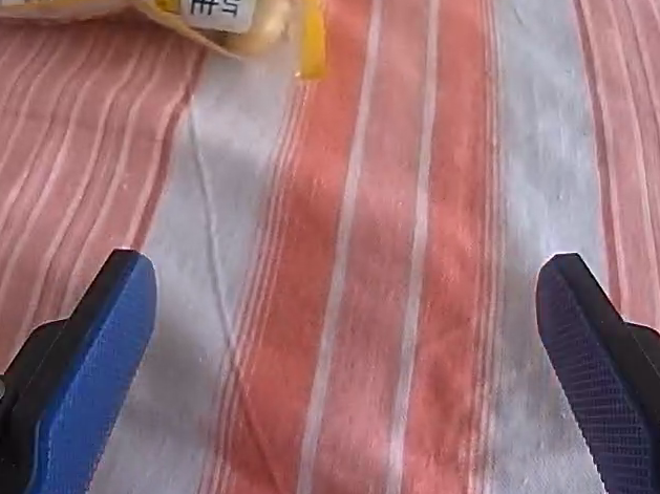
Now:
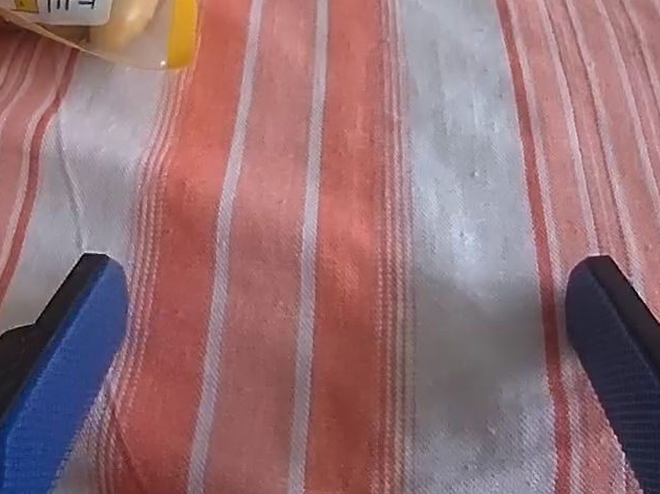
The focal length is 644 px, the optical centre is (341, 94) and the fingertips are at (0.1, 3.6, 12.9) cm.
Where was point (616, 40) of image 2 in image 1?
out of view
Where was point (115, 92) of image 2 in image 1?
[245, 93]
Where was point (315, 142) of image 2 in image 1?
[426, 155]
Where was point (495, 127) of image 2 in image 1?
[578, 157]
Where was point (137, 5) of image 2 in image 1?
[275, 18]
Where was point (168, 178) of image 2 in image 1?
[297, 174]
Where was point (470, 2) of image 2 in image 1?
[561, 46]
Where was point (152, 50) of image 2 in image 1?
[288, 60]
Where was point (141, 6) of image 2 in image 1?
[277, 19]
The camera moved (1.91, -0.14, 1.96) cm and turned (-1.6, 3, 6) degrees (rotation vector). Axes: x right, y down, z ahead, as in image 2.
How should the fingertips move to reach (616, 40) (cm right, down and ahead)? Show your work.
Match in image 1: out of view, so can't triangulate
Depth by eye ≈ 15.2 cm
Right of the camera ≈ 7.0 cm
Down from the camera ≈ -1.4 cm
Offset = (right, down, depth) - fingertips = (7.0, -1.4, 15.2) - (0.1, 3.6, 12.9) = (6.9, -5.0, 2.3) cm
Would closing now pinch that exact spot? no
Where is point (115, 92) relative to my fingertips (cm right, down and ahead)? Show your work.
Match in image 1: (245, 93)
Lens distortion: too large to triangulate
Depth by eye ≈ 14.5 cm
Right of the camera ≈ -5.3 cm
Down from the camera ≈ 0.0 cm
Offset = (right, down, depth) - fingertips = (-5.3, 0.0, 14.5) - (0.1, 3.6, 12.9) = (-5.4, -3.6, 1.6) cm
Would closing now pinch that exact spot? no
